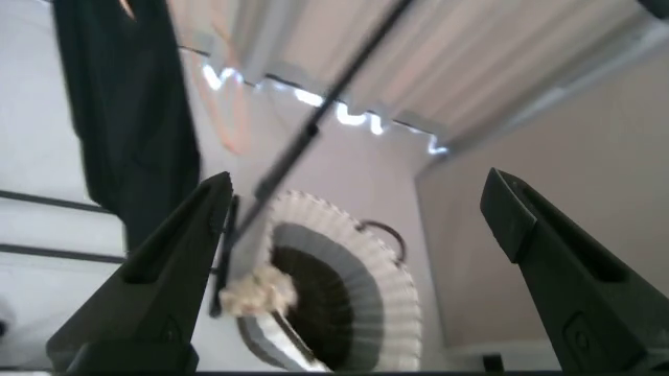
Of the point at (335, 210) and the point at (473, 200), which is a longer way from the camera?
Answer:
the point at (473, 200)
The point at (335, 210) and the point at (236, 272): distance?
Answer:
approximately 0.464 metres
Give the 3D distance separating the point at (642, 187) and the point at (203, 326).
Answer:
approximately 1.333 metres
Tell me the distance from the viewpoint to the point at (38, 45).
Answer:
approximately 1.098 metres
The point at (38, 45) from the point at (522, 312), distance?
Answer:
approximately 1.843 metres
